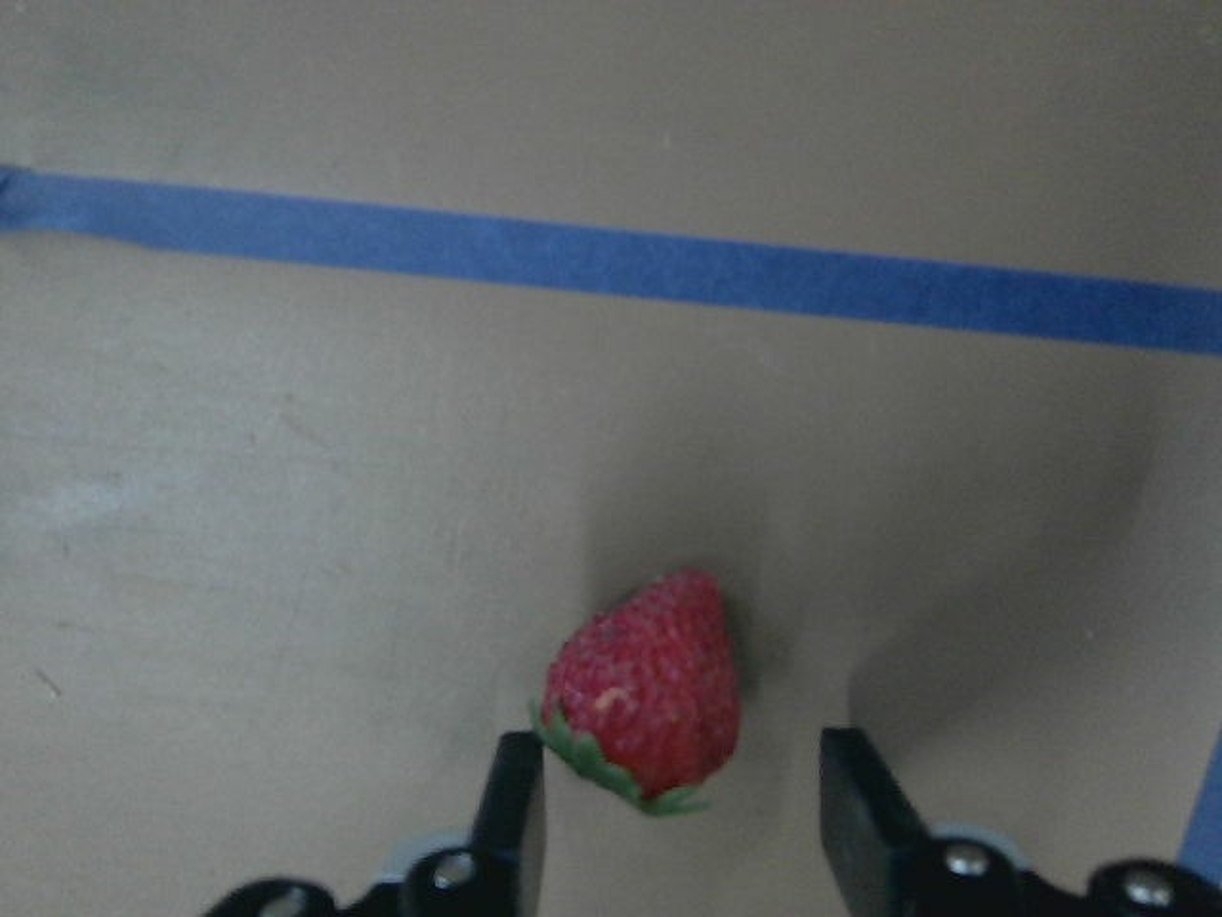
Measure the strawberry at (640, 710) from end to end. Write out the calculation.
Actual size ≈ 3.8 cm
Edge pixels: (599, 783), (714, 580)
Apparent size = sqrt((714 - 599)^2 + (783 - 580)^2) = 233 px
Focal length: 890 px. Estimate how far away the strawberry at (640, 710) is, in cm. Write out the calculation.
Distance = focal length * actual size / apparent size = 890 * 3.8 / 233 = 14.5 cm
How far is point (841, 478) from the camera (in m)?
0.147
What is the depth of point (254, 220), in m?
0.139
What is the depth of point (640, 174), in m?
0.135
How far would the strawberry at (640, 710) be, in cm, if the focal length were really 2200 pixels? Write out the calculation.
Distance = focal length * actual size / apparent size = 2200 * 3.8 / 233 = 35.9 cm
